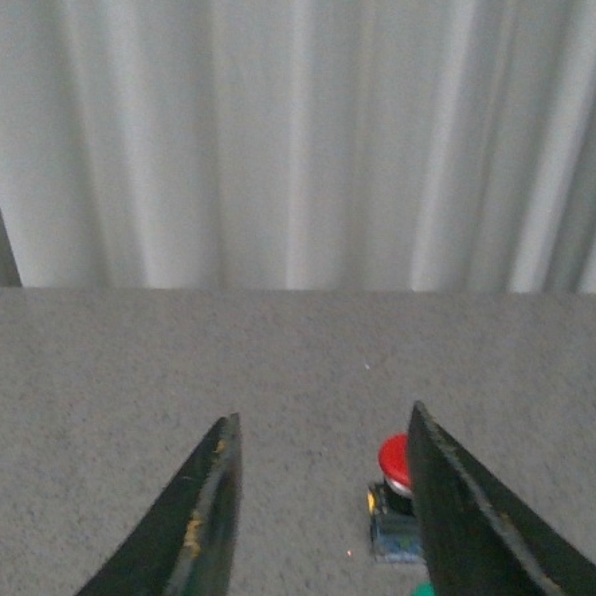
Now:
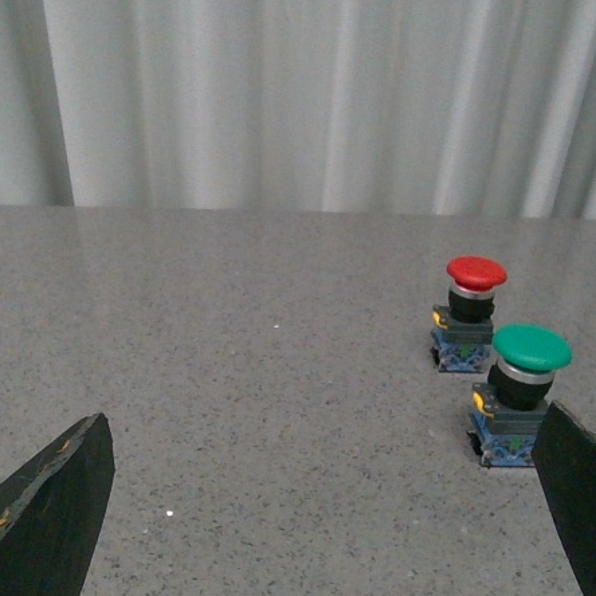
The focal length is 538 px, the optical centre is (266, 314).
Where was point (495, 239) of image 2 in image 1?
[475, 328]
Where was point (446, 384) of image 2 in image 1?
[380, 584]
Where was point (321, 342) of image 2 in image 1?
[246, 510]
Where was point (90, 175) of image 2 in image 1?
[35, 254]
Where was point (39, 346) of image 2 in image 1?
out of view
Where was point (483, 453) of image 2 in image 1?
out of view
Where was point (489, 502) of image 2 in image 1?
out of view
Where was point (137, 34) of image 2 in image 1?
[74, 105]
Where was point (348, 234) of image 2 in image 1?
[310, 323]
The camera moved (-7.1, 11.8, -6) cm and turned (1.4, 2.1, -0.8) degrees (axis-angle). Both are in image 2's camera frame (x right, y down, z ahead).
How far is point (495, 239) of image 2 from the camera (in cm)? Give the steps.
In image 1: (475, 328)
Lens distortion: small
Corrected for the turn = (475, 328) rotated by (-1.4, -2.1, 0.8) degrees = (453, 344)
Shift in y = 344 - 239 = 105 px
Pixels from centre = 344 - 314 = 30 px
Depth = (focal length * move down - pixels from centre * move ahead) / shift = (538 * 11.8 - 30 * (-6)) / 105 = (6348.4 - (-180)) / 105 = 6528.4 / 105 = 62.2 cm
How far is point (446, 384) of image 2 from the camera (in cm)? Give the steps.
In image 1: (380, 584)
Lens distortion: small
Corrected for the turn = (380, 584) rotated by (-1.4, -2.1, 0.8) degrees = (357, 600)
Shift in y = 600 - 384 = 216 px
Pixels from centre = 600 - 314 = 286 px
Depth = (focal length * move down - pixels from centre * move ahead) / shift = (538 * 11.8 - 286 * (-6)) / 216 = (6348.4 - (-1716)) / 216 = 8064.4 / 216 = 37.3 cm
